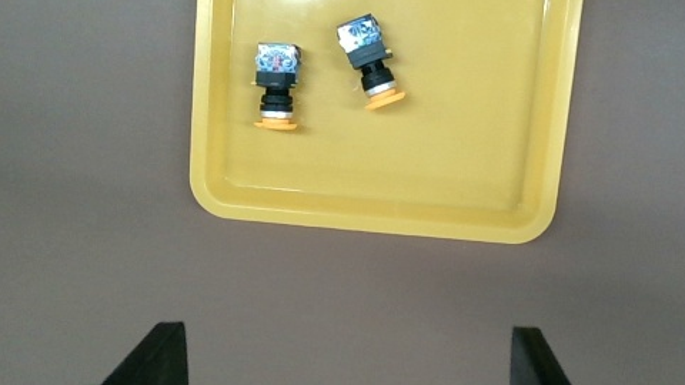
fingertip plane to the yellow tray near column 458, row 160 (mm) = 364
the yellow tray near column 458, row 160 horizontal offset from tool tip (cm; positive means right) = 8
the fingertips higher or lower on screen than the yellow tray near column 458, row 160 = lower
